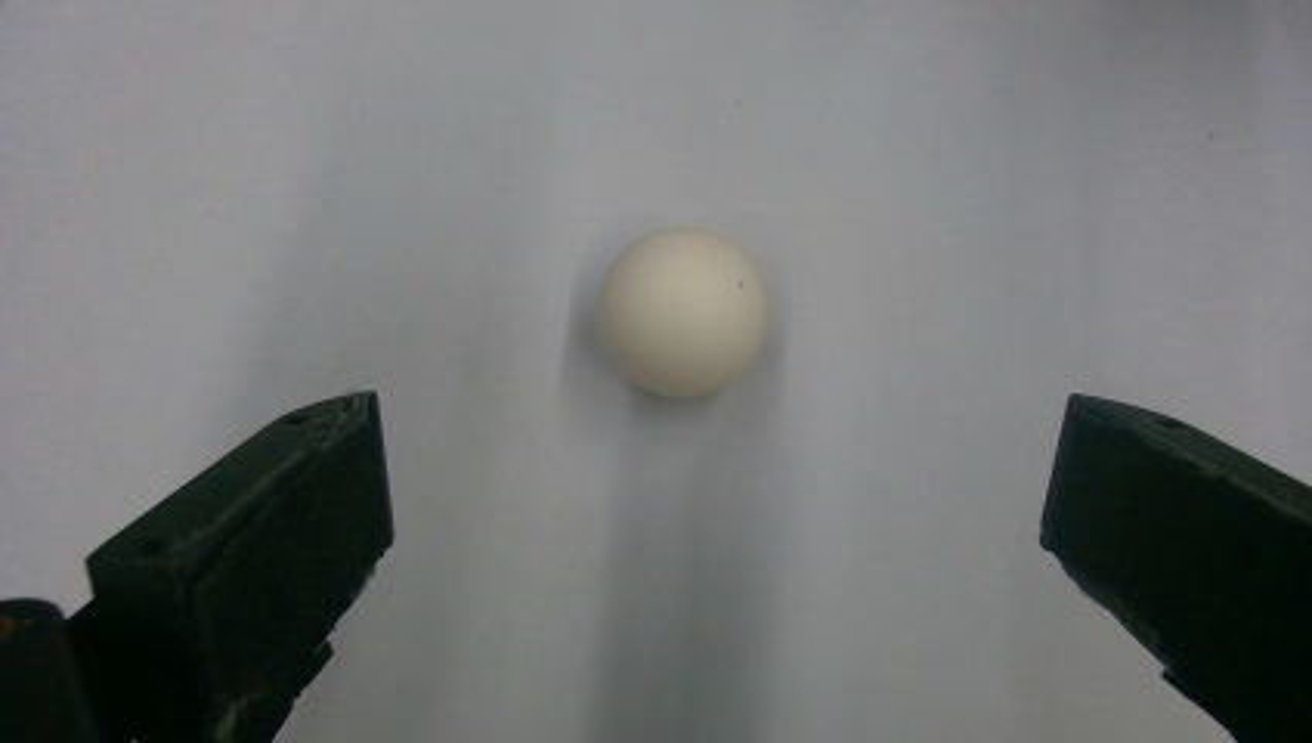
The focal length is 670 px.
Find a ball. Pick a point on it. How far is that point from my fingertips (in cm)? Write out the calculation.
Where the fingertips would meet: pixel (713, 416), depth: about 11.4 cm
Ball: pixel (682, 311), depth: about 14.5 cm
Ahead = object depth - fingertip depth = 14.5 - 11.4 = 3.1 cm
Right of the fingertips: about -0.4 cm
Down from the fingertips: about -2.1 cm
Total distance = sqrt(ahead^2 + right^2 + down^2) = sqrt(3.1^2 + (-0.4)^2 + (-2.1)^2) = 3.8 cm
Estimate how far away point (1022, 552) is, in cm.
16.5
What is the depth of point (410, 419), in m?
0.182
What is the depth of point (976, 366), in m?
0.178
